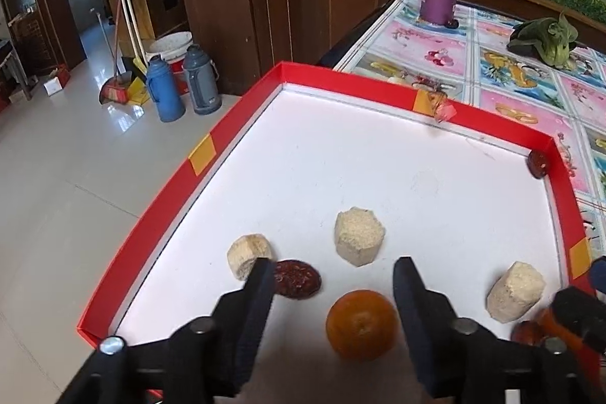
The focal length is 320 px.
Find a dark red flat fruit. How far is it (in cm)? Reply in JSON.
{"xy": [297, 279], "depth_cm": 14.9}
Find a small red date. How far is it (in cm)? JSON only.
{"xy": [536, 163], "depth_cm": 22.9}
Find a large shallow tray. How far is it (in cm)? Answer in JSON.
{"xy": [140, 254], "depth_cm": 15.1}
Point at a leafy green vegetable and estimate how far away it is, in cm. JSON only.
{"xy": [548, 41], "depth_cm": 37.4}
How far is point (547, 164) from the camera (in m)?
0.22
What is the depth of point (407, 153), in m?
0.24
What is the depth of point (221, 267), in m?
0.17
